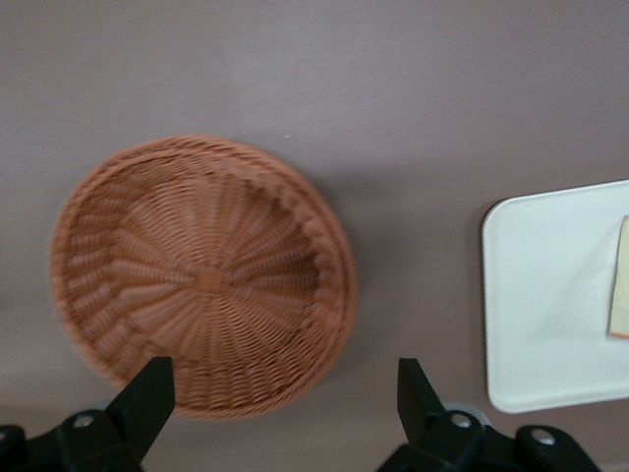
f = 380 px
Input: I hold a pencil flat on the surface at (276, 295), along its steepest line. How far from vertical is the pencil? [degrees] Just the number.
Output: 89
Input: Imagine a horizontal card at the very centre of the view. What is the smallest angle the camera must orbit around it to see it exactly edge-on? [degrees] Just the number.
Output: 75
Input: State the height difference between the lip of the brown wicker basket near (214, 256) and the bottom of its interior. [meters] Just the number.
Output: 0.046
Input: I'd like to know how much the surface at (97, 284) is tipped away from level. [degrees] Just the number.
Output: 53
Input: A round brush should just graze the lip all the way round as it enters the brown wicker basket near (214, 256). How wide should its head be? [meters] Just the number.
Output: 0.275
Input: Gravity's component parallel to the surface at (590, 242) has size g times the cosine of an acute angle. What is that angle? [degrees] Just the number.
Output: 90
